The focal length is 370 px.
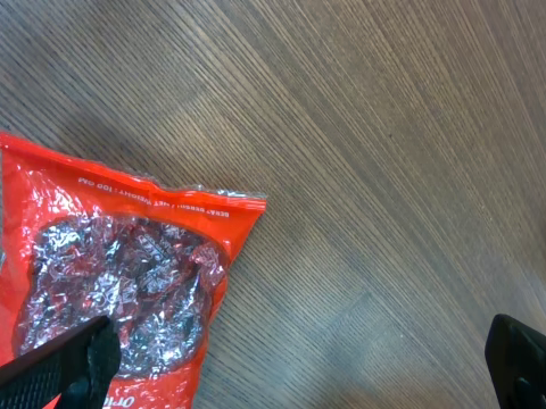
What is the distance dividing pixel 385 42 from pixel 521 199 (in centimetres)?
17.4

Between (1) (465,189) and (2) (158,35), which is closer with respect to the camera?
(2) (158,35)

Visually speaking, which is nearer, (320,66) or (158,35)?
(158,35)

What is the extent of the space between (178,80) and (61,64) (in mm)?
49

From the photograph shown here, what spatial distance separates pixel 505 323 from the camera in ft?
0.271

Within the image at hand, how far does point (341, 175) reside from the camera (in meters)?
0.223

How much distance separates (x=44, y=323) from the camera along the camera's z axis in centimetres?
15.4

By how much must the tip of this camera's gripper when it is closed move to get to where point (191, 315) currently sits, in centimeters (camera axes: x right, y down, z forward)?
(-4.6, 1.9, 8.6)

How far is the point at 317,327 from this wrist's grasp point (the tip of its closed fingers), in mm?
153

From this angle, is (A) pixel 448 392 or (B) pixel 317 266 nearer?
(B) pixel 317 266

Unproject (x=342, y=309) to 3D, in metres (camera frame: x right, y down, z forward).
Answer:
(0.047, 0.070, 0.242)

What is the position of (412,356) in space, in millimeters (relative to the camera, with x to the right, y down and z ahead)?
(106, 116, 272)

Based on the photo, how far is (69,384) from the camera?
0.268ft

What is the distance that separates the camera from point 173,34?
180 millimetres

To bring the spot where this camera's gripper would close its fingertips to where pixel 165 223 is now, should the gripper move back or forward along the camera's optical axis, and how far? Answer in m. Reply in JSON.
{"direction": "forward", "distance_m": 0.072}

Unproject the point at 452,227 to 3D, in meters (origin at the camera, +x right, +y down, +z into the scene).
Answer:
(0.132, 0.017, 0.260)

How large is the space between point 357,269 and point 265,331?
2.78 inches

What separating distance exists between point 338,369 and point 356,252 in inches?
3.33

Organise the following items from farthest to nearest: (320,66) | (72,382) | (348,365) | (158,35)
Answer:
(348,365) > (320,66) > (158,35) > (72,382)

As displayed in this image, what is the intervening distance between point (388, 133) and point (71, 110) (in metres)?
0.173

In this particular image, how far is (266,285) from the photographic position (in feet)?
0.725

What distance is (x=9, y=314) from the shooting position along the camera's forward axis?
153mm

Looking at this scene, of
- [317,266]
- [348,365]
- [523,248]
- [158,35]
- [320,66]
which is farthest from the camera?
[523,248]

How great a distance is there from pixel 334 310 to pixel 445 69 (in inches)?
6.86

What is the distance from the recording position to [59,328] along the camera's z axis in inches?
6.16

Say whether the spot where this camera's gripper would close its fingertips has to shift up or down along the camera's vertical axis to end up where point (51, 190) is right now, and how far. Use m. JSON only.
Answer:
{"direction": "up", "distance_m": 0.039}

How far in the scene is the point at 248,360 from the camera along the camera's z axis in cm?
22.7
